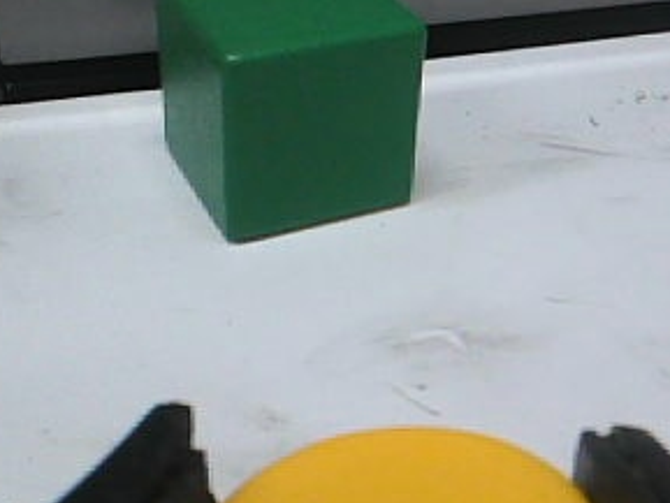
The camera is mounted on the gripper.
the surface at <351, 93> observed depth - 25.6 centimetres
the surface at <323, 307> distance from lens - 25.1 centimetres
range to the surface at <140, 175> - 28.9 centimetres
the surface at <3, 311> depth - 24.6 centimetres
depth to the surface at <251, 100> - 24.6 centimetres
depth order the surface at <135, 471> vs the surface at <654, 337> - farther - the surface at <654, 337>
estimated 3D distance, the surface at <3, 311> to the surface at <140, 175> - 5.7 centimetres
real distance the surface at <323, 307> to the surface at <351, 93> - 4.8 centimetres
